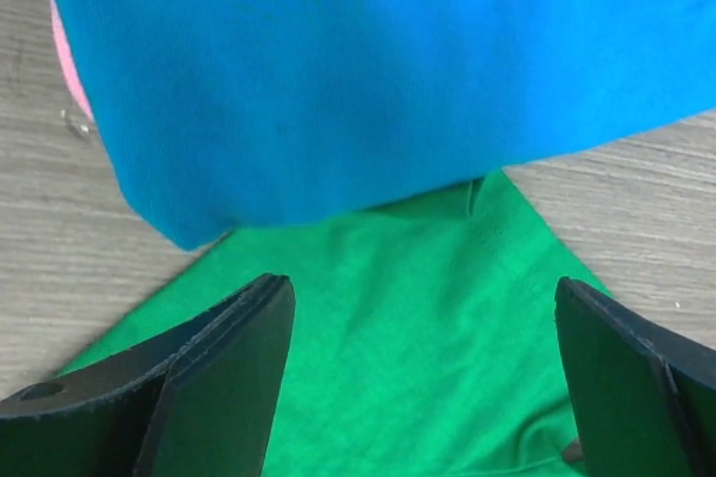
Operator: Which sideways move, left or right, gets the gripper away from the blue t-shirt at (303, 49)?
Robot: right
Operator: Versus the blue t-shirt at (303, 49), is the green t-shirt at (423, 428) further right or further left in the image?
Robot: right
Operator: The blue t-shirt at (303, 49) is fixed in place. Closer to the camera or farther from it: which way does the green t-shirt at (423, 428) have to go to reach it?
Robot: closer
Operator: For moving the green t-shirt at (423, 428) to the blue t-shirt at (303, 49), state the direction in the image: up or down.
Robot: up
